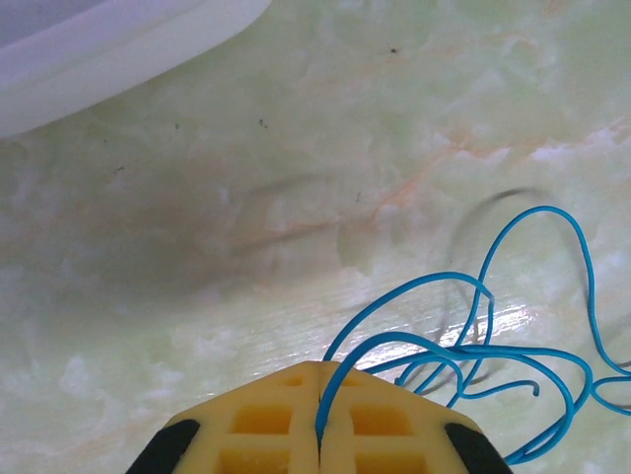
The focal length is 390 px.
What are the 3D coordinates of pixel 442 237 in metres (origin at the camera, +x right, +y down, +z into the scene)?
(0.048, 0.000, 0.148)

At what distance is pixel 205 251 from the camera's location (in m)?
0.138

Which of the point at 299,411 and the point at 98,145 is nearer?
the point at 299,411

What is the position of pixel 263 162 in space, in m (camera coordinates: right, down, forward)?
(-0.018, -0.026, 0.136)

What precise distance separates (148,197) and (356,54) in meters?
0.088

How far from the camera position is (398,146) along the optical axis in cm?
14.1

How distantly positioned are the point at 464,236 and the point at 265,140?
0.272 ft

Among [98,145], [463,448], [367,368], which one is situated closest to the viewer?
[463,448]

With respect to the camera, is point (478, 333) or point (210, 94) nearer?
point (210, 94)

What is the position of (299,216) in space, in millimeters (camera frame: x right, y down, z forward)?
(-6, -7, 140)

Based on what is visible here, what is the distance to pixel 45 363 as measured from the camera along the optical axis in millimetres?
137

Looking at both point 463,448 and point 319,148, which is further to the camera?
point 319,148

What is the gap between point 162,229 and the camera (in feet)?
0.444

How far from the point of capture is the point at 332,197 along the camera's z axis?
14.1 centimetres

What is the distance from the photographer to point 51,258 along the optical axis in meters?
0.132

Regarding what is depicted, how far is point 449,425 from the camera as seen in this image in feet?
0.199

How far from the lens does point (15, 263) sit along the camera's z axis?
0.431 ft

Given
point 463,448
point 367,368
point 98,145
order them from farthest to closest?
1. point 367,368
2. point 98,145
3. point 463,448

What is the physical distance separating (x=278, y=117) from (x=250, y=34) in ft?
0.094

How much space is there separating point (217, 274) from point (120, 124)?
0.197 feet

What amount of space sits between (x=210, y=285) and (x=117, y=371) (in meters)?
0.046

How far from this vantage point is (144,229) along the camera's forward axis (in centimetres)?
13.5

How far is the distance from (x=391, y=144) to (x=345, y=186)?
0.023 meters
